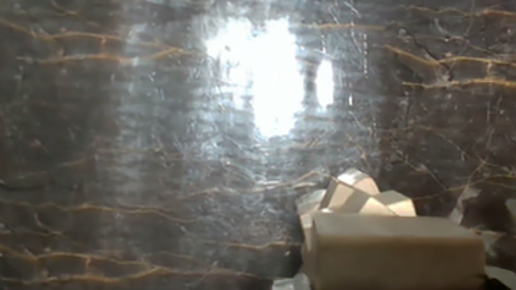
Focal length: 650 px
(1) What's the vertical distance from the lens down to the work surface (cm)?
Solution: 43.6 centimetres
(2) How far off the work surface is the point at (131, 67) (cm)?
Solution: 0.0 centimetres
